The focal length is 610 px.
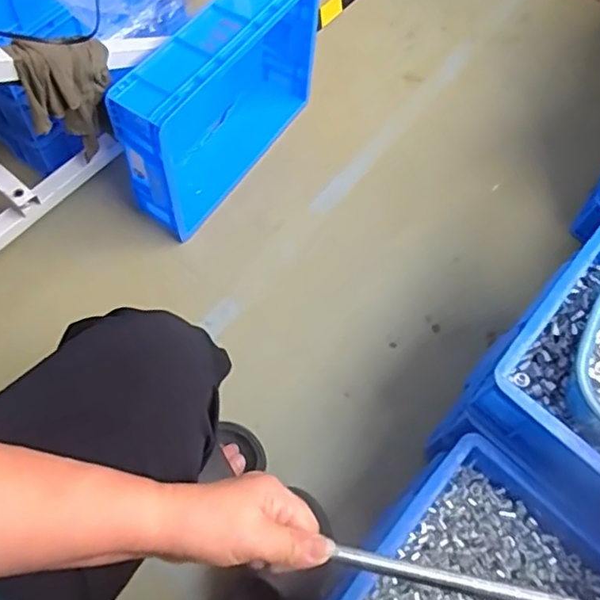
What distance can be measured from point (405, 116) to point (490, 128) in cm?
18.5

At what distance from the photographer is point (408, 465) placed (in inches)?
36.30

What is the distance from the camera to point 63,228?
980 mm

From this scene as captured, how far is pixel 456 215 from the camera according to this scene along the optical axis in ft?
3.666

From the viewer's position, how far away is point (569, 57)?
1.363m

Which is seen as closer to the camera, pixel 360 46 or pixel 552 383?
pixel 552 383

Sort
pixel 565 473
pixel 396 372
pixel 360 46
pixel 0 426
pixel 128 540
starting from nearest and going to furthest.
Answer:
1. pixel 128 540
2. pixel 0 426
3. pixel 565 473
4. pixel 396 372
5. pixel 360 46

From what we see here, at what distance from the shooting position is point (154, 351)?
51.3cm

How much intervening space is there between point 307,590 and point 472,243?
2.050 ft

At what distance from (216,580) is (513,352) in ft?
1.532

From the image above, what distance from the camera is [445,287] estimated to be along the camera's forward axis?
1059mm

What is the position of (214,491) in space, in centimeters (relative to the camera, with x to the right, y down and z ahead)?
(-6.1, 13.0, 44.5)

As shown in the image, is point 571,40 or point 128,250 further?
point 571,40

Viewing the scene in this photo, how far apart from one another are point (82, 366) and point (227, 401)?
0.411 metres

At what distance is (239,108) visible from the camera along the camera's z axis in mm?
1126

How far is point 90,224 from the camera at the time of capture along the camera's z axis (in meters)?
1.006

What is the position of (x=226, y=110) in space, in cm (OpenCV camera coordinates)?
(-14.2, -36.5, 111.2)

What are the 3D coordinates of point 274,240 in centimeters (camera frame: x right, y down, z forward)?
(-4.6, -10.8, 104.8)

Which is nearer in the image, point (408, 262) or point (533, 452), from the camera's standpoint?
point (533, 452)

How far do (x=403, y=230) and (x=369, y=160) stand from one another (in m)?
0.155

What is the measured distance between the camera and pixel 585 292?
80.5 cm

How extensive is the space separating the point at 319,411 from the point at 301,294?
19.0cm

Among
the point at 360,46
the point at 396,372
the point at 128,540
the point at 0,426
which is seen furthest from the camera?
the point at 360,46
